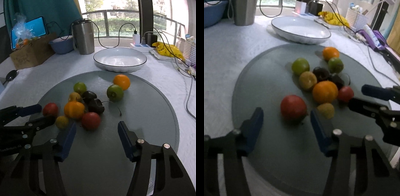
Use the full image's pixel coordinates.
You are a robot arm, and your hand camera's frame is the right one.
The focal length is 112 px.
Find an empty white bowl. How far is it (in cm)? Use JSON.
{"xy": [301, 29], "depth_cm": 32.2}
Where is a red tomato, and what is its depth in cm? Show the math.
Position in the image: (293, 107)
Edge pixels: (280, 109), (307, 109)
Size in pixels = 307 − 280 = 27 px
True size ≈ 2.9 cm
Depth = focal length × true size ÷ size in pixels = 112 × 2.9 ÷ 27 = 12.0 cm
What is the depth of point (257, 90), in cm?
15.1
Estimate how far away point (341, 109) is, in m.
0.15
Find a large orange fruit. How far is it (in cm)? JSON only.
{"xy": [324, 92], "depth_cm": 13.2}
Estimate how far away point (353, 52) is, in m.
0.30
